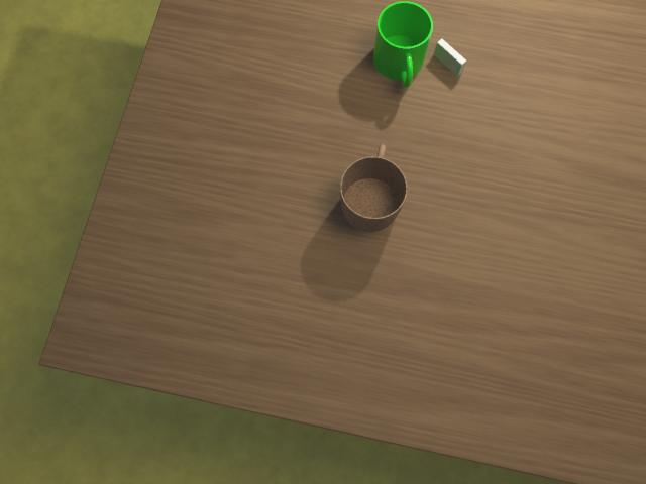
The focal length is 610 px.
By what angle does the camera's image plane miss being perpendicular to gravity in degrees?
Approximately 16 deg
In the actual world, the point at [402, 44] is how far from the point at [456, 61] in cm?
Approximately 10.0 cm
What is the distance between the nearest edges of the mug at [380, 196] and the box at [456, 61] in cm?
Approximately 19.7 cm
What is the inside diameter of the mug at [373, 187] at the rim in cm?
Approximately 9.2 cm
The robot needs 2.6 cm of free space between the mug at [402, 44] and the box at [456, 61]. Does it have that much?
No
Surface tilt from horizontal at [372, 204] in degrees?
Approximately 0 deg
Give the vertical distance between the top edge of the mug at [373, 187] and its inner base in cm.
Approximately 7.1 cm
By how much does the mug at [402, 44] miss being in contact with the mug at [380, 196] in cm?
Approximately 11.2 cm
